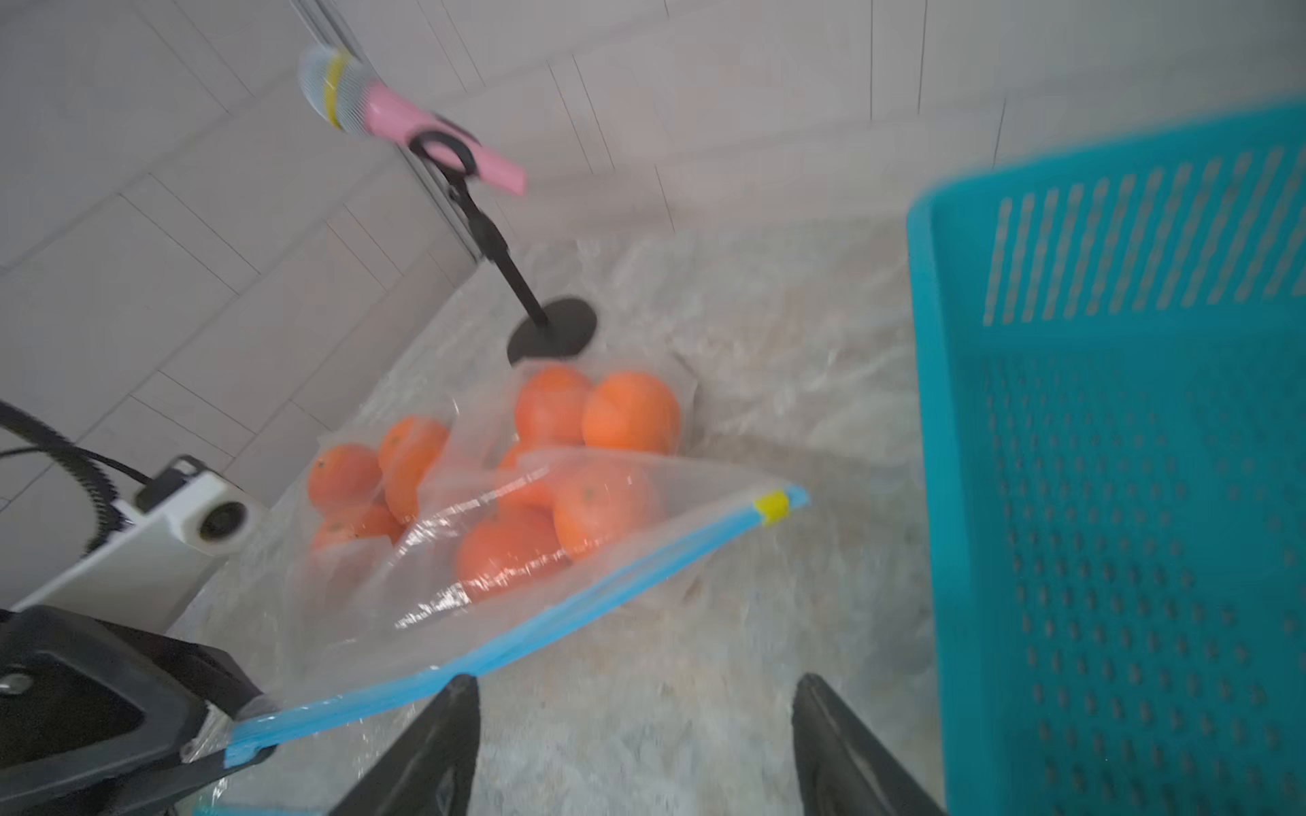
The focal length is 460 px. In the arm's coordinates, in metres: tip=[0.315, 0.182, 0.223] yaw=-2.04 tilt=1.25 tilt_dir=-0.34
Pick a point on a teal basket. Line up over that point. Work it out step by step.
Teal basket: at (1109, 279)
Where the gripper would land: (786, 808)
Gap right in the picture ≈ 0.260 m
Gap up in the picture ≈ 0.238 m
Picture right, in the arm's axes = (cos(yaw), sin(yaw)) = (cos(-2.04), sin(-2.04)) = (-0.452, -0.892)
Picture up, in the arm's axes = (-sin(yaw), cos(yaw)) = (0.892, -0.452)
Move = gap right × picture right + gap up × picture up = 0.260 × (-0.452, -0.892) + 0.238 × (0.892, -0.452) = (0.095, -0.339) m
Goal = tip + move = (0.315, 0.182) + (0.095, -0.339) = (0.410, -0.157) m
Length of the move = √(0.095² + (-0.339)²) = 0.352 m
Lined up to begin with (within 0.02 m)? 0.352 ≥ 0.02, so no
